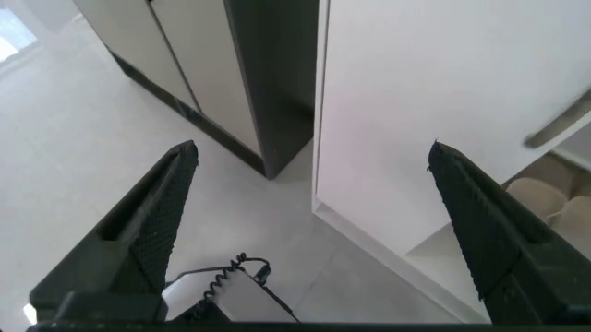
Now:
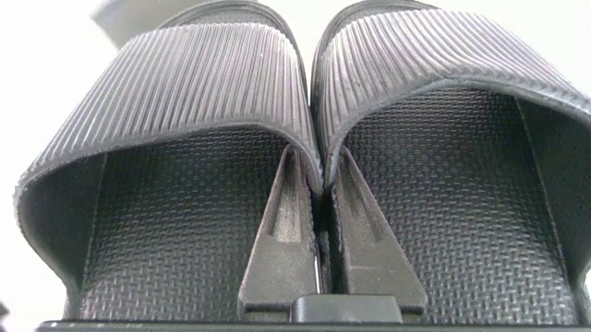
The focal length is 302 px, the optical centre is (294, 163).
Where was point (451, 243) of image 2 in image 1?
out of view
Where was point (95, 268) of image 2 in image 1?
out of view
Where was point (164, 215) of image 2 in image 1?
out of view
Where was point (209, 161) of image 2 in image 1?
out of view
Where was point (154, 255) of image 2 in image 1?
out of view
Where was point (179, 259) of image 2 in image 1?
out of view
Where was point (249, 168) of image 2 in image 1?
out of view
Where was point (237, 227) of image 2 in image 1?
out of view
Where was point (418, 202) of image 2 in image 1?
out of view
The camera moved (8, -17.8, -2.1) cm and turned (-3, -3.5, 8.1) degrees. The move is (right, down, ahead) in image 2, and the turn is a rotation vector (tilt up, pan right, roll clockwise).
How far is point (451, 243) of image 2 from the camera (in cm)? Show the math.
Match in image 1: out of view, so can't triangulate
Depth by eye ≈ 11.2 cm
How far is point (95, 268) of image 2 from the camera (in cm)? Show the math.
Match in image 1: out of view, so can't triangulate
Depth by eye ≈ 12.3 cm
